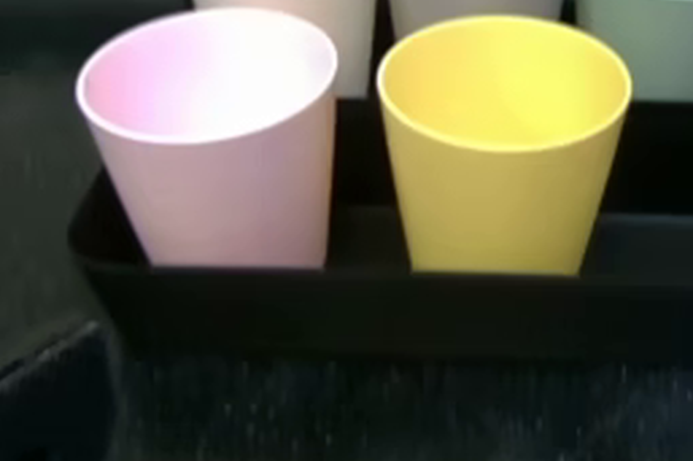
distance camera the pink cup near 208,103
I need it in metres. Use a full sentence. The distance between the lens and the pink cup near 208,103 is 0.292 metres.
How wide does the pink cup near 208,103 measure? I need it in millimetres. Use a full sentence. The real-world width of the pink cup near 208,103 is close to 66 millimetres.
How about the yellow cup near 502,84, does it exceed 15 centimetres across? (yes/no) No
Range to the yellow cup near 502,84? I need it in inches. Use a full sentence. The yellow cup near 502,84 appears at a camera distance of 11.5 inches.
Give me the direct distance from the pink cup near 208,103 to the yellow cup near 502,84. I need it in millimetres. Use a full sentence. The pink cup near 208,103 and the yellow cup near 502,84 sit about 98 millimetres from each other.
